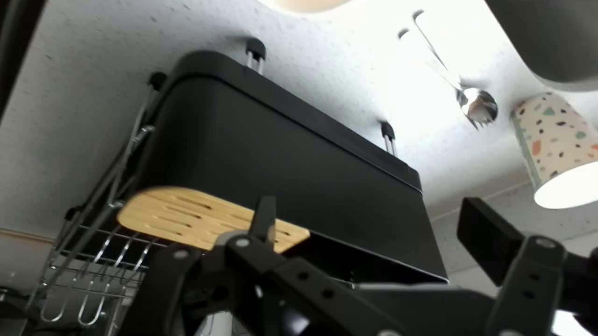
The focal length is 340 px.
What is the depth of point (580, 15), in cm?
33.1
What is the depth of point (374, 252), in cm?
26.6
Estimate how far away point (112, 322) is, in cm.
84.5
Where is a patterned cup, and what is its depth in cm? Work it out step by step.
Location: (557, 136)
Edges: (545, 93), (577, 205)
Apparent size = sqrt((577 - 545)^2 + (205 - 93)^2) = 116 px
Physical size: about 13.0 cm
Depth = focal length * physical size / apparent size = 340 * 13.0 / 116 = 38.1 cm
